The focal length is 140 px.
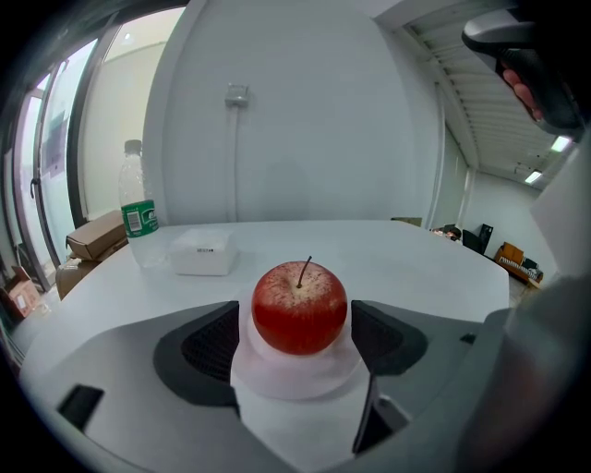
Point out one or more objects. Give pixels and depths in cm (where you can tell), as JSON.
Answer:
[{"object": "small white box", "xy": [203, 251], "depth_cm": 18.3}, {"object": "white table", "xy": [397, 259], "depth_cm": 29.1}, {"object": "small white plate", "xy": [277, 377]}, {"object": "apple", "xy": [300, 307], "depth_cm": 7.3}, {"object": "water bottle", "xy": [138, 217]}]

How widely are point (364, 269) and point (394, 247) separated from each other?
18.6 centimetres

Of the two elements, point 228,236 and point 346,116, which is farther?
point 346,116

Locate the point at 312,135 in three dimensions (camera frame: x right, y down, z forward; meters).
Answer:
(0.068, -0.442, 0.536)

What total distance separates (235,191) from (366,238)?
1.672 feet

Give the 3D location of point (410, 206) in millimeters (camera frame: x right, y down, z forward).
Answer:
(989, -253, 1010)

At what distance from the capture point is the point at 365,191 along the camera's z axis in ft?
2.464

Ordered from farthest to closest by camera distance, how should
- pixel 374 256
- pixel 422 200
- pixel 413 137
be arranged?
pixel 422 200
pixel 413 137
pixel 374 256

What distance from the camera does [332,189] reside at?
0.668 m

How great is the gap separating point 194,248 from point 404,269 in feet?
1.291

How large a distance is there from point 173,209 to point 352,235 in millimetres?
678

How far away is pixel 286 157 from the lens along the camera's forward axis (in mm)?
538

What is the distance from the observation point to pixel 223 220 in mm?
537

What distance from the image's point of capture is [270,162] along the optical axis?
1.713 feet

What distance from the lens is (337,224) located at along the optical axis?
0.533m

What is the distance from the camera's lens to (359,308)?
0.071 metres

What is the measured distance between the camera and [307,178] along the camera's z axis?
60.3 cm

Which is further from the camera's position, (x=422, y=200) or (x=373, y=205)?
(x=422, y=200)
